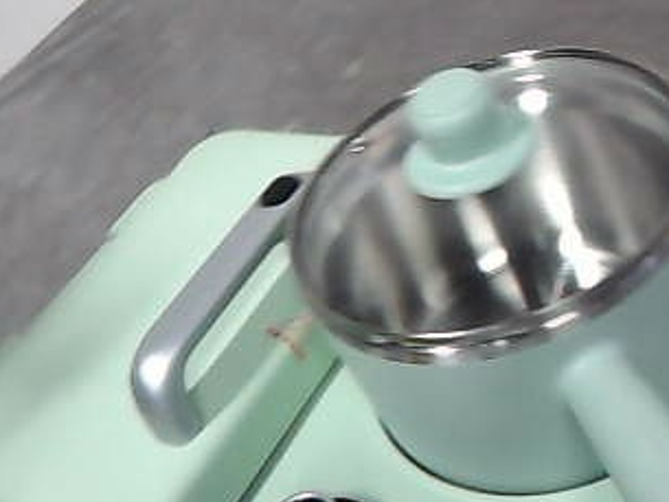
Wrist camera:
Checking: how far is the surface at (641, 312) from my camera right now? 0.314 meters
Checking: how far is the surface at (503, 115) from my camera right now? 0.355 meters
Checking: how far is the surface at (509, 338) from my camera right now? 0.309 meters
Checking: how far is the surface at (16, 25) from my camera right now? 1.309 meters
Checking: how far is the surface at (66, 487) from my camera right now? 0.421 meters
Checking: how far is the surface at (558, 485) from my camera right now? 0.355 meters
